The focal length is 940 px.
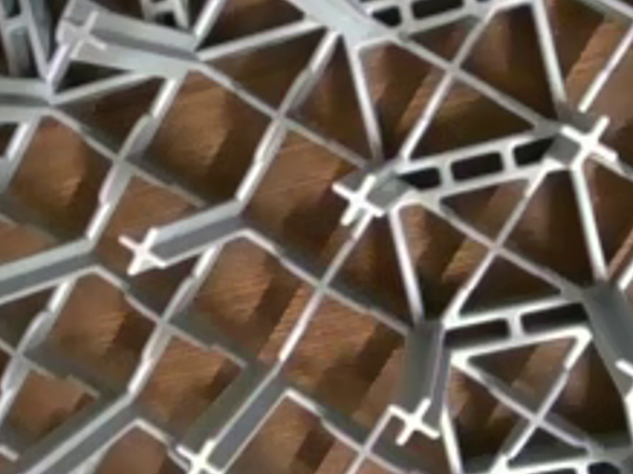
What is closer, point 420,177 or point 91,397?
point 420,177

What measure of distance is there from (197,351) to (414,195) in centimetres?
9.5

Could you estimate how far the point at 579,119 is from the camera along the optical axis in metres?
0.28

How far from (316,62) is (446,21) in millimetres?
41

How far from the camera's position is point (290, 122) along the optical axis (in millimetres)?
290

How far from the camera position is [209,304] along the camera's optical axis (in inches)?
12.63

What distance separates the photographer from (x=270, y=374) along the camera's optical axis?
0.978 feet

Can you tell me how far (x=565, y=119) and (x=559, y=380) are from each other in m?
0.08

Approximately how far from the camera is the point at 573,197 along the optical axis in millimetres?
288

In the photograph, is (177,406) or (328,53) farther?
(177,406)

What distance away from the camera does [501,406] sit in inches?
11.82

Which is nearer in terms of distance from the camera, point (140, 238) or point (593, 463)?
point (593, 463)

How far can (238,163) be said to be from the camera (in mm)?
310

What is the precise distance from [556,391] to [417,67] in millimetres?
107

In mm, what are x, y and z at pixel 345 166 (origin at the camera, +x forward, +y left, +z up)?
(303, -9, 23)

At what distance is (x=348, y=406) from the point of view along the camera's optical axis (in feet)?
1.04

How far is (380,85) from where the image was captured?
0.961ft

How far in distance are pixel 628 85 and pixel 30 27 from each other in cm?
18.8

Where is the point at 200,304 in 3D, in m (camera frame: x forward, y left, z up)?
(0.321, 0.040, -0.023)

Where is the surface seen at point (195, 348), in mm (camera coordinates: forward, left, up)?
(323, 42, -38)

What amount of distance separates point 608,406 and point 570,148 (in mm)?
82
